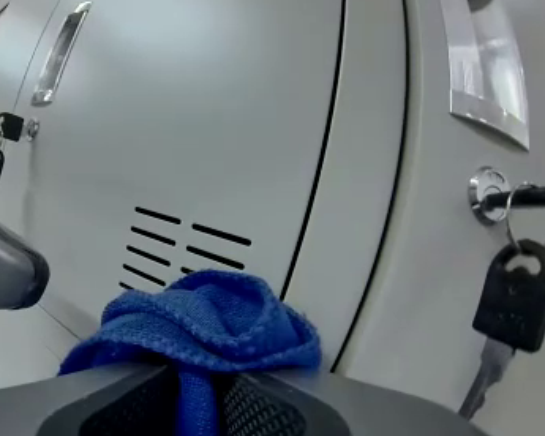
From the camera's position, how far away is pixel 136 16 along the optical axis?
12.2cm

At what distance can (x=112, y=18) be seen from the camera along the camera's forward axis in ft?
0.414

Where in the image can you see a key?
(515,291)

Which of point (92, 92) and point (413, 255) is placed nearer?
point (413, 255)

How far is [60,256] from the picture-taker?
0.116 meters

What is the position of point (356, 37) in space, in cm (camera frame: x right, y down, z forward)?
(4.4, -8.4, 10.2)

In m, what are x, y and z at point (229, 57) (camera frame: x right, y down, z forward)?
(-0.017, -0.083, 0.110)

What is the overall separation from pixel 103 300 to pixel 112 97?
0.425 ft

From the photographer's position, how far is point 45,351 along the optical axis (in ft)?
0.373

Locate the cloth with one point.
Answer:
(202,308)

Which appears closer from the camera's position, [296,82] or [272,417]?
[272,417]

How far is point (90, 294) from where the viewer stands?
0.364 ft

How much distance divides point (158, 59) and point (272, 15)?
0.069 metres

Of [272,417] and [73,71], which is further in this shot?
[73,71]

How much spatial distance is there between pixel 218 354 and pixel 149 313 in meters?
0.033

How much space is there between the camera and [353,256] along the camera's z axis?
0.314 ft

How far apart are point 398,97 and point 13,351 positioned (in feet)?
1.145

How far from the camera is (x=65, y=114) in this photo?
0.125 m

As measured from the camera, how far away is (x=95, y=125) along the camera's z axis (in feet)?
0.392
